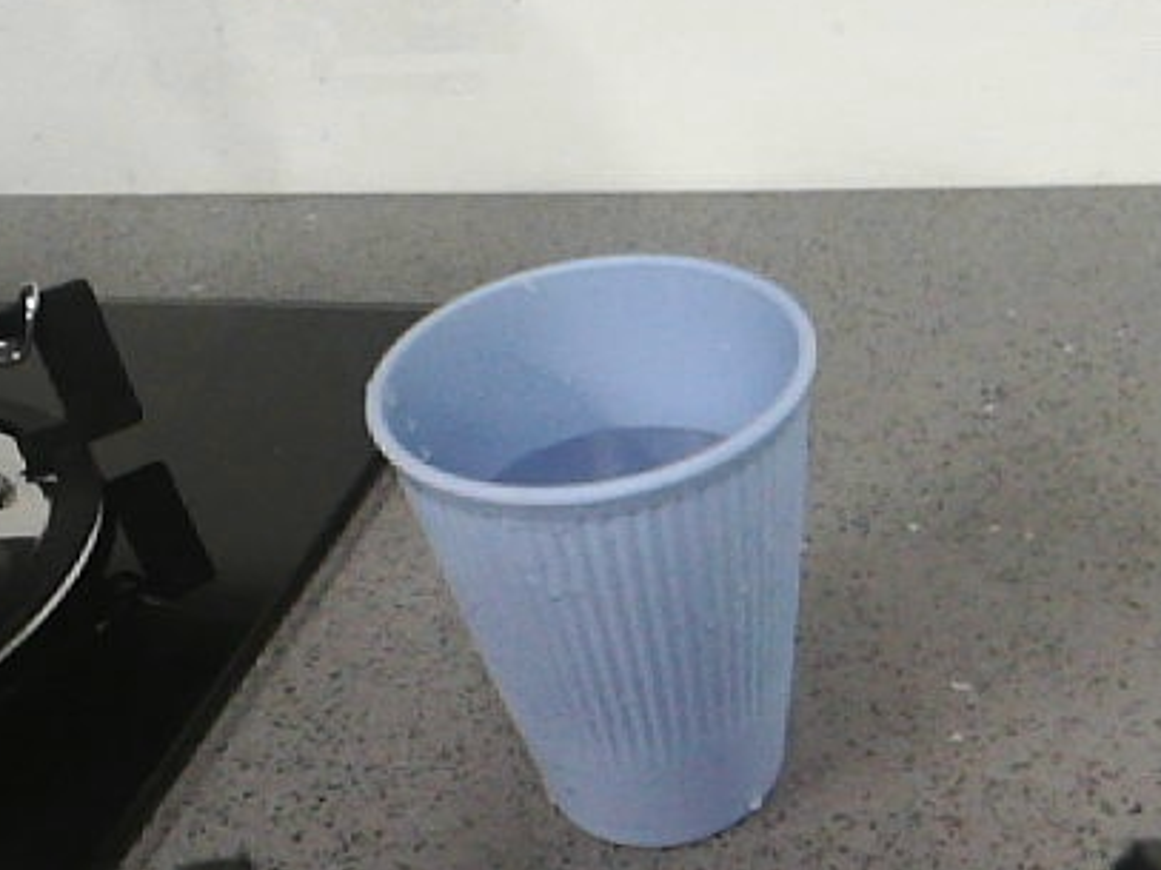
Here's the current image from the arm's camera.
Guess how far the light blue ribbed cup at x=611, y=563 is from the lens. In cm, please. 23.4cm
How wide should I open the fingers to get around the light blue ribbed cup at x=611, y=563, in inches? 2.7in
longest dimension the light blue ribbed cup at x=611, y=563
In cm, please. 11.9cm
